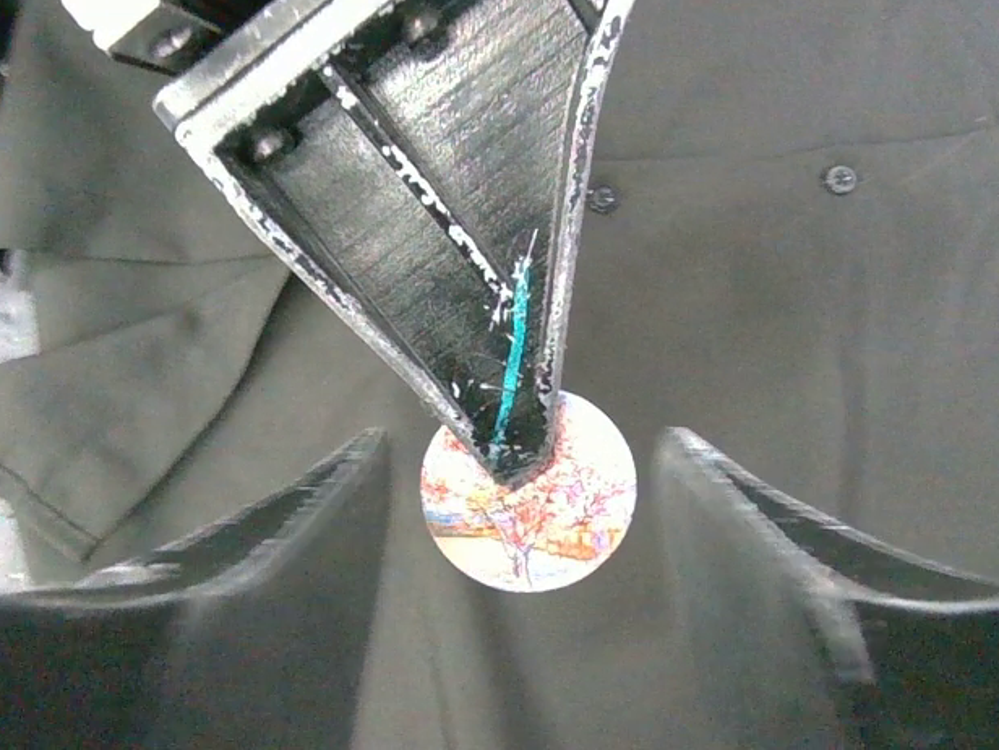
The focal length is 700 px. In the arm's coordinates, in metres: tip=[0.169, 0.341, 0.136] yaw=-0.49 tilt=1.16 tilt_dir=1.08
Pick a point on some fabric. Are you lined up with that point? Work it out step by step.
Fabric: at (930, 340)
Going straight down, the gripper lands at: (525, 441)
Error right in the picture ≈ 0.162 m
Error up in the picture ≈ 0.060 m
Picture right, in the arm's axes = (cos(yaw), sin(yaw)) = (cos(-0.49), sin(-0.49)) = (0.882, -0.471)
Picture up, in the arm's axes = (-sin(yaw), cos(yaw)) = (0.471, 0.882)
Move = error right * picture right + error up * picture up = 0.162 * (0.882, -0.471) + 0.060 * (0.471, 0.882) = (0.171, -0.023) m
Goal = tip + move = (0.169, 0.341) + (0.171, -0.023) = (0.340, 0.318) m
Distance to move = sqrt(0.171^2 + (-0.023)^2) = 0.173 m
Lined up (within 0.02 m)? 0.173 >= 0.02, so no
